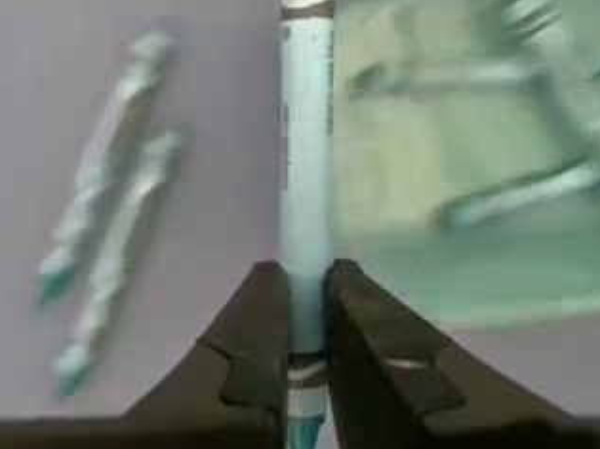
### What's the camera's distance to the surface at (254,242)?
20.2 cm

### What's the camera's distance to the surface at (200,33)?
19.0 cm

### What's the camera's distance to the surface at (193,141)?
19.4 cm

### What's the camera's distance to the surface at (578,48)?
21.2 cm

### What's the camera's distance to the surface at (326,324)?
9.6 cm

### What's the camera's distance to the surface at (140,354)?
19.9 cm

